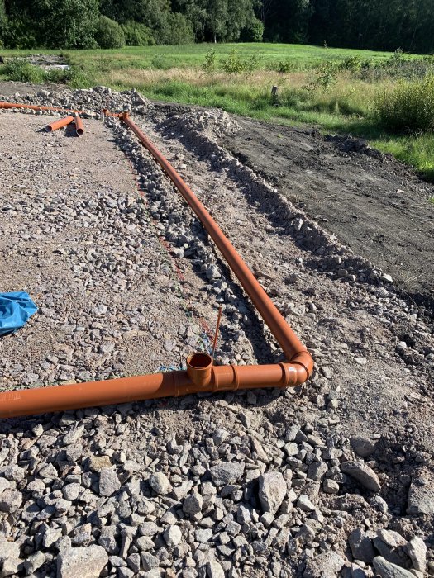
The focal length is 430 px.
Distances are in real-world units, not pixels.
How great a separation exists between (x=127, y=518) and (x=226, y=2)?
61340mm

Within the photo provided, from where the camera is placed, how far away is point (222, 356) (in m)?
4.08

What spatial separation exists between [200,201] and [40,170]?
318 centimetres

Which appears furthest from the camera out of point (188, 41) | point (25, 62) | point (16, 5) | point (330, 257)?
point (188, 41)

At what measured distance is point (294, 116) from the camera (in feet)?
46.5

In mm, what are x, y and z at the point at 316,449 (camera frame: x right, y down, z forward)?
(772, 1250, 3336)

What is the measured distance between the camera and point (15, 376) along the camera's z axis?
144 inches

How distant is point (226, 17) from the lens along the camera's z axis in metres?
53.3

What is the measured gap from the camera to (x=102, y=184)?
311 inches

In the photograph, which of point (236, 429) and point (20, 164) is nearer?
point (236, 429)

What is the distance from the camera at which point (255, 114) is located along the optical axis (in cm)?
1411

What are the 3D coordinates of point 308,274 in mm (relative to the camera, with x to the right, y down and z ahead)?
(1231, -194, 5754)

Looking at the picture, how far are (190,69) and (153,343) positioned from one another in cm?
2210

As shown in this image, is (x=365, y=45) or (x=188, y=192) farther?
(x=365, y=45)

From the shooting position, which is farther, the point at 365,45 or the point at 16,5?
the point at 365,45

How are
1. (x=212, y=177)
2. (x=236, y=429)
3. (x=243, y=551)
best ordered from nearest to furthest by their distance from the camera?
(x=243, y=551) < (x=236, y=429) < (x=212, y=177)

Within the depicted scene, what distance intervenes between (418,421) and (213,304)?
236 centimetres

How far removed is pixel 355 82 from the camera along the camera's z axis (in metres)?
17.4

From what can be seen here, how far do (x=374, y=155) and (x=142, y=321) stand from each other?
841 cm

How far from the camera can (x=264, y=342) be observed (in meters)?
4.44

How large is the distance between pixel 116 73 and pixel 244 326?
1966cm

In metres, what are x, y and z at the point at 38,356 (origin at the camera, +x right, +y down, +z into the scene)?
(-1.62, 0.61, 3.90)

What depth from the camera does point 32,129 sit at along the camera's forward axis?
10562mm
